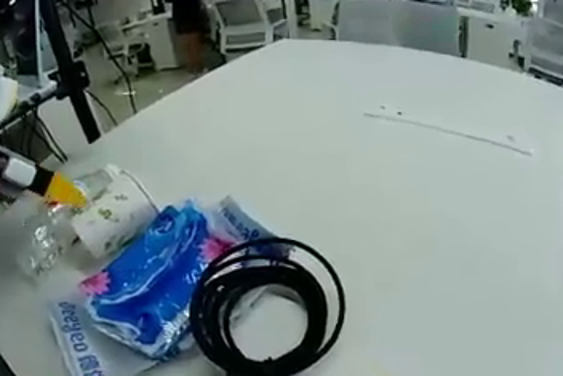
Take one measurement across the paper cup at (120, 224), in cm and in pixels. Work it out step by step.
Actual size: about 5.4 cm
Endpoints: (96, 200), (134, 238)
Size in pixels = sqrt((134 - 96)^2 + (238 - 200)^2) = 54 px
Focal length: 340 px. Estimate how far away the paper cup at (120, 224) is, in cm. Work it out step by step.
Distance from the camera = focal length * actual size / size in pixels = 340 * 5.4 / 54 = 34.0 cm
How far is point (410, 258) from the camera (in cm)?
27.6
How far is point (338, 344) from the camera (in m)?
0.231
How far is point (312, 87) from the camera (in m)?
0.625
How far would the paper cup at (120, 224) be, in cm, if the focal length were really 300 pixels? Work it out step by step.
Distance from the camera = focal length * actual size / size in pixels = 300 * 5.4 / 54 = 30.0 cm
